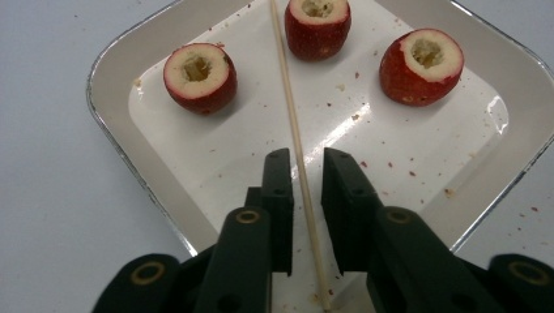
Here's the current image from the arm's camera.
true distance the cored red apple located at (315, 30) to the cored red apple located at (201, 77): 5.2 centimeters
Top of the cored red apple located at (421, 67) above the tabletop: 2.3 centimeters
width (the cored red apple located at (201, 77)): 2.8 centimeters
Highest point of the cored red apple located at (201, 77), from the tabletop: 2.2 centimeters
